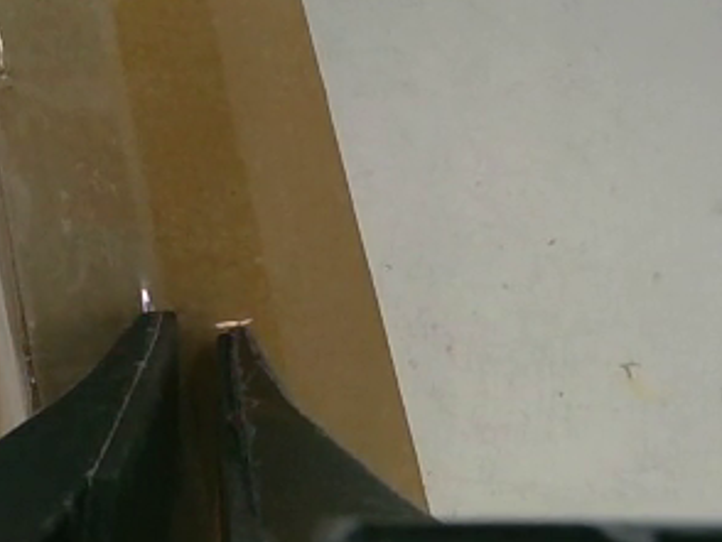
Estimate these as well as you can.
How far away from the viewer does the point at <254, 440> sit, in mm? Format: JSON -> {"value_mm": 96}
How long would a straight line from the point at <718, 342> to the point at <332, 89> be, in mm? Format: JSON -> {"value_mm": 203}
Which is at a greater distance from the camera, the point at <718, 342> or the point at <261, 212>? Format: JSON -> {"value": "point at <718, 342>"}
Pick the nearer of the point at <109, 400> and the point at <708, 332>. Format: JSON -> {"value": "point at <109, 400>"}
